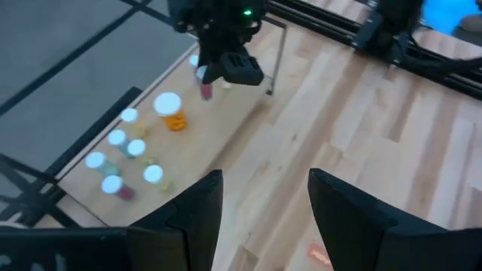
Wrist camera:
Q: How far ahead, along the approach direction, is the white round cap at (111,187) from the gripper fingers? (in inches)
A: Projected onto the approach axis, the distance from the fingertips to the white round cap at (111,187) comes to 8.1 inches.
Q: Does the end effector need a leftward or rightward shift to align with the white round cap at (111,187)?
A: The side of the gripper that the white round cap at (111,187) is on is the left.
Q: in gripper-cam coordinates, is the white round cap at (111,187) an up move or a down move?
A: Going by the hand-eye camera, the hand must shift toward the white round cap at (111,187) down.
